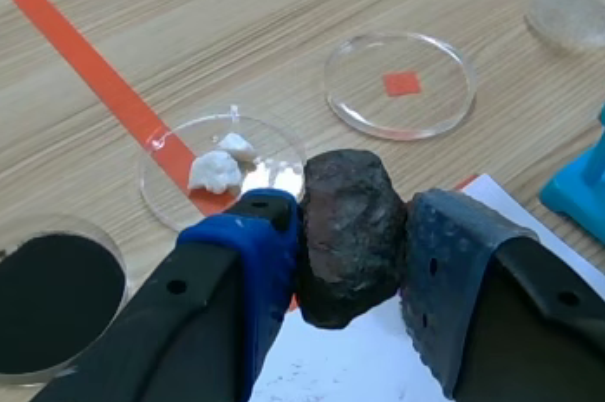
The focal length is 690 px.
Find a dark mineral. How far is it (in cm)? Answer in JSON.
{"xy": [351, 210], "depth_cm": 14.4}
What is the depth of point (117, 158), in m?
0.380
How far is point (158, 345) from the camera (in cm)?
9.0
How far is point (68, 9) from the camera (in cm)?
46.2
